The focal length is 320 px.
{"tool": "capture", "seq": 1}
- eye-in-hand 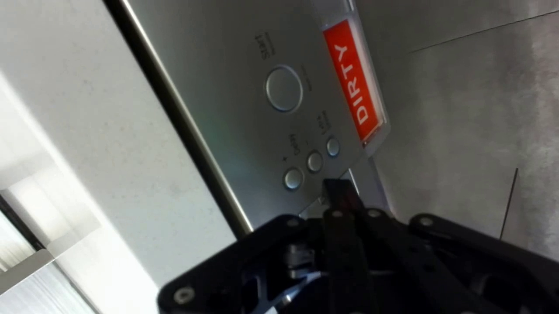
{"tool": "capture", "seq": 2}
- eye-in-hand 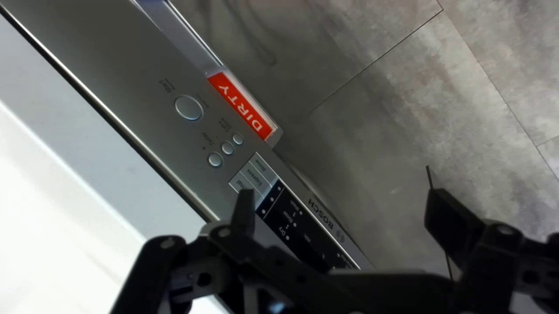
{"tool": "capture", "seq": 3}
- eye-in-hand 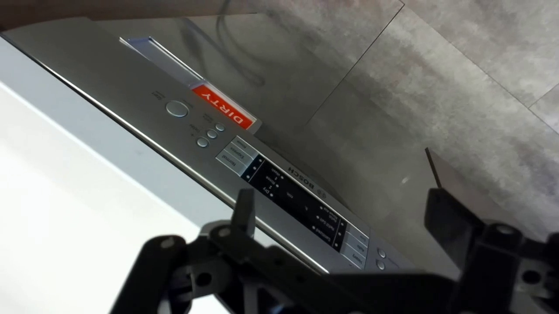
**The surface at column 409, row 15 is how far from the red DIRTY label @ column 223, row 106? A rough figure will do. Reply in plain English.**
Close to 29 inches.

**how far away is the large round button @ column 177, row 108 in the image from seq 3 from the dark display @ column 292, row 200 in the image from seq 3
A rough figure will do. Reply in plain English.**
approx 6 inches

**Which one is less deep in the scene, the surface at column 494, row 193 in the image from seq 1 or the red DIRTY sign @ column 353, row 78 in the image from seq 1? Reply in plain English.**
The red DIRTY sign @ column 353, row 78 in the image from seq 1 is the nearer one.

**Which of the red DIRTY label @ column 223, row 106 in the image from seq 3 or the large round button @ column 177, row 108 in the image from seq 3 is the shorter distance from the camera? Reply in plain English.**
Should be the large round button.

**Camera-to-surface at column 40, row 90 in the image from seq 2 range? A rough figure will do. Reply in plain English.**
The surface at column 40, row 90 in the image from seq 2 sits about 7 inches away.

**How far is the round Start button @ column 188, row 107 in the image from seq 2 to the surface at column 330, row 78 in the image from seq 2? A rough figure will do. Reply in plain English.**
Around 30 inches.

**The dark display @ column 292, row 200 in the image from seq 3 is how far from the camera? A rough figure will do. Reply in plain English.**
About 12 inches.

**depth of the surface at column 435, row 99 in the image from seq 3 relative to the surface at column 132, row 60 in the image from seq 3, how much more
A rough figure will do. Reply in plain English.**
25 inches behind.

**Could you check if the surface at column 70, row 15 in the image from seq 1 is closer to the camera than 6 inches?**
Yep

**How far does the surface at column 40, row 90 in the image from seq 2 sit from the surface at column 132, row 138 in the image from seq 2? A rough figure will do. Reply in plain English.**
Roughly 2 inches.

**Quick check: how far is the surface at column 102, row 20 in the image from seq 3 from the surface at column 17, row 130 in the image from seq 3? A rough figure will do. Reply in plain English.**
Straight line: 7 inches.

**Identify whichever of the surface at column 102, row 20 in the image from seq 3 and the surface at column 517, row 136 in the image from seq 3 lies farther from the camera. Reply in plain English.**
The surface at column 517, row 136 in the image from seq 3 lies farther out.

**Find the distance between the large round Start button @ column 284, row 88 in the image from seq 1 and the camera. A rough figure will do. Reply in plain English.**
About 6 inches from the camera.

